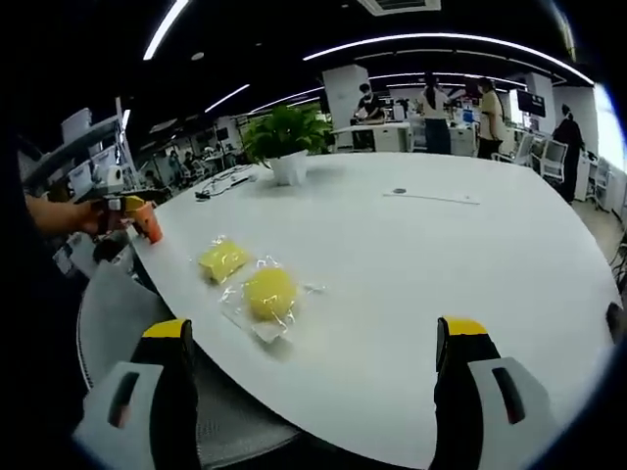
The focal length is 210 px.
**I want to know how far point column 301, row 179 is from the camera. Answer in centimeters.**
85.3

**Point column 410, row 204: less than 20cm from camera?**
no

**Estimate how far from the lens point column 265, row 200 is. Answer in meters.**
0.760

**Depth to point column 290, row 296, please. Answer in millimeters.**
275

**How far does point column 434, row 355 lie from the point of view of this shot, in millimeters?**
174

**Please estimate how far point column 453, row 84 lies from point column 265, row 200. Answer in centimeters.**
639.8

